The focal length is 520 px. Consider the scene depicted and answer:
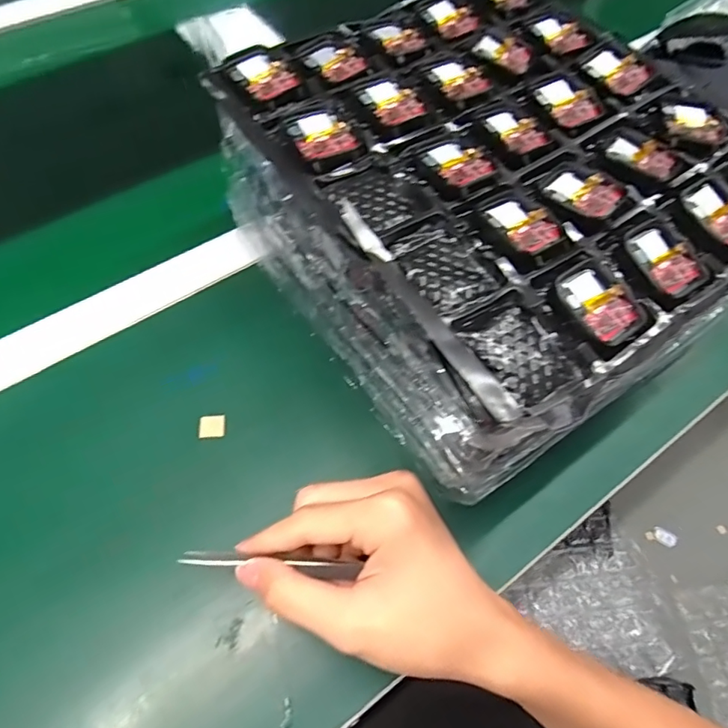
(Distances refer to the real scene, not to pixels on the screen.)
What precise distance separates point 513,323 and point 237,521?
0.261m

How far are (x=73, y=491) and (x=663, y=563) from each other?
1185mm

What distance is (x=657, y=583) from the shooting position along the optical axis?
953 mm

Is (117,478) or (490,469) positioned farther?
(117,478)

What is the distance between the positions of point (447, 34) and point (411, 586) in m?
0.356

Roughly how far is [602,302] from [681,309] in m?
0.040

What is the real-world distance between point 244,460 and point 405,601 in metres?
0.193

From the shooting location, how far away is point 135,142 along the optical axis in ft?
3.036

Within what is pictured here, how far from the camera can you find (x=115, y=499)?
15.01 inches

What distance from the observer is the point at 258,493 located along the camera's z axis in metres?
0.395

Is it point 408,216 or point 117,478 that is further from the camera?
point 117,478

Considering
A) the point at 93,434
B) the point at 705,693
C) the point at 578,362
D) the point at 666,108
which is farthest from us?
the point at 705,693

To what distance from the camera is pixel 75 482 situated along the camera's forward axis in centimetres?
37.3

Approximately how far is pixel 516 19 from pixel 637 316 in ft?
0.803

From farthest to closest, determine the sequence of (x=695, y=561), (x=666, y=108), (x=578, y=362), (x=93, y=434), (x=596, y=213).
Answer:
(x=695, y=561)
(x=93, y=434)
(x=666, y=108)
(x=596, y=213)
(x=578, y=362)

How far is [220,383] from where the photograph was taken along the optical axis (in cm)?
40.1

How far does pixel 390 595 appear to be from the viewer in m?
0.246

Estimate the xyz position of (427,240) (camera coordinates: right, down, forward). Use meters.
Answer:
(0.033, -0.064, 0.269)

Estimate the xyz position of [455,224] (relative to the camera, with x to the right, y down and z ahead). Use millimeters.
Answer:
(48, -73, 271)

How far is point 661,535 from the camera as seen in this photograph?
100.5 centimetres

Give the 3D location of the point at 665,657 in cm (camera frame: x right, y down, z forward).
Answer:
(52.2, 50.8, 90.2)

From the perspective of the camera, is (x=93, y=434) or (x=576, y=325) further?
(x=93, y=434)

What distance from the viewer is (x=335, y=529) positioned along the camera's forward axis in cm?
25.8
